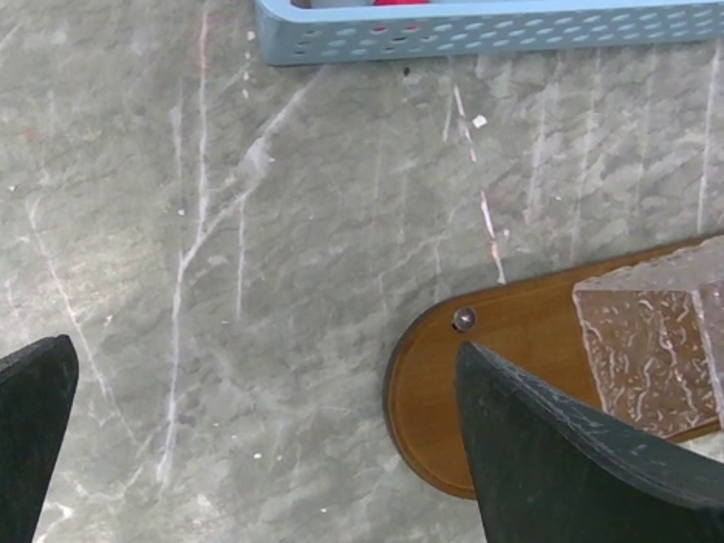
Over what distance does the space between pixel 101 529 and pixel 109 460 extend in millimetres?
33

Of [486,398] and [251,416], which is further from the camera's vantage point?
[251,416]

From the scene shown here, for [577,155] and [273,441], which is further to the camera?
[577,155]

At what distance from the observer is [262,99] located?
332 mm

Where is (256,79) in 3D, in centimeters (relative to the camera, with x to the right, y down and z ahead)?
(-5.4, -9.6, 33.2)

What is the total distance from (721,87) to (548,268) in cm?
15.3

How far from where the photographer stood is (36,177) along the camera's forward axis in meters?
0.301

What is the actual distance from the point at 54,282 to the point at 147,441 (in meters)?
0.088

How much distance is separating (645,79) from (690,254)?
0.379 ft

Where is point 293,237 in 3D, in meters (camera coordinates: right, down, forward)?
(-0.035, -0.017, 0.335)

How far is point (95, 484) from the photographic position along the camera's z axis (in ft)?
1.002

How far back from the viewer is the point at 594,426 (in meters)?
0.100

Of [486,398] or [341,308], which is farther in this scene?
[341,308]

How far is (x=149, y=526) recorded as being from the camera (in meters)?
0.312

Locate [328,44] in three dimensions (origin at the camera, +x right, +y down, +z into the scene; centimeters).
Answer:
(-1.6, -10.3, 30.4)

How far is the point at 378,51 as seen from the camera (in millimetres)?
329

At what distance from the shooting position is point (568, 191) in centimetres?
37.9

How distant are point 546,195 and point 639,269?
70 millimetres

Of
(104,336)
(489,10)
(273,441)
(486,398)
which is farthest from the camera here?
(273,441)

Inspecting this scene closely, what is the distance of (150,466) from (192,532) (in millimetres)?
39

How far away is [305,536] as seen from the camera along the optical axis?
0.333 metres

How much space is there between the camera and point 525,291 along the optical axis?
1.116 ft

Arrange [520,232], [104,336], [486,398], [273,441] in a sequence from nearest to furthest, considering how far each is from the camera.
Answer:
1. [486,398]
2. [104,336]
3. [273,441]
4. [520,232]
